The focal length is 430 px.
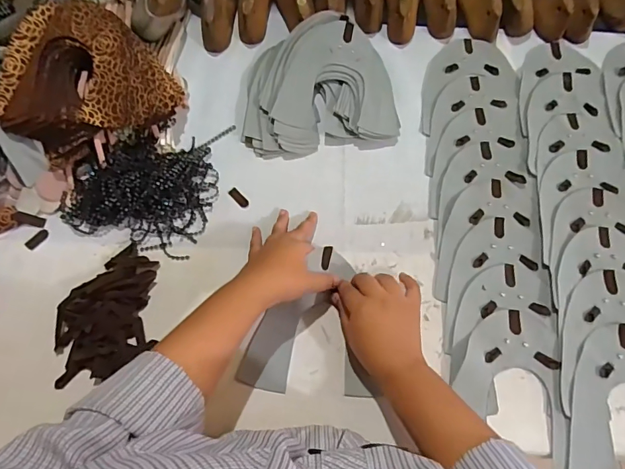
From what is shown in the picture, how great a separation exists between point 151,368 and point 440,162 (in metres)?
0.42

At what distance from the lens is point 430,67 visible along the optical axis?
1.998 feet

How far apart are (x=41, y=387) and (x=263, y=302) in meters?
0.31

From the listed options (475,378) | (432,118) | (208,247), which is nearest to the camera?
(475,378)

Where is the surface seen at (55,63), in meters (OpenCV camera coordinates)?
(-0.305, -0.202, 0.510)

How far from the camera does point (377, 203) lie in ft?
1.75

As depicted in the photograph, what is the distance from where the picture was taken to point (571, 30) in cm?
62.6

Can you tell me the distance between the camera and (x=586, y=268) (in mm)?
500

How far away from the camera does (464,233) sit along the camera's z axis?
1.685 ft

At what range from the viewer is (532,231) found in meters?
0.52

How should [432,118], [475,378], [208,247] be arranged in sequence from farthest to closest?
[432,118], [208,247], [475,378]

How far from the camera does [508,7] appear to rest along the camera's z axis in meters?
0.61

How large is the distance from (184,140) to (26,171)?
0.19 meters

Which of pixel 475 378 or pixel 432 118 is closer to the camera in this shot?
pixel 475 378

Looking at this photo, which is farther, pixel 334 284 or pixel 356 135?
pixel 356 135

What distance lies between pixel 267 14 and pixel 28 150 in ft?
1.24

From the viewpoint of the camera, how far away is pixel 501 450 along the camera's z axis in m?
0.33

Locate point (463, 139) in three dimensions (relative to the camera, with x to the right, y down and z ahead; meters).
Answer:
(0.201, -0.125, 0.562)

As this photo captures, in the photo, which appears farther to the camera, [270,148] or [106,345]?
[270,148]

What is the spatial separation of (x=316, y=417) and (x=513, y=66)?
1.795ft

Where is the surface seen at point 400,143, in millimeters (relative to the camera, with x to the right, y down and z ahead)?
(118, -121, 567)

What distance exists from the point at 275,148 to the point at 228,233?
0.13 m

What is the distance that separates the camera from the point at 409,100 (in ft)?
1.93
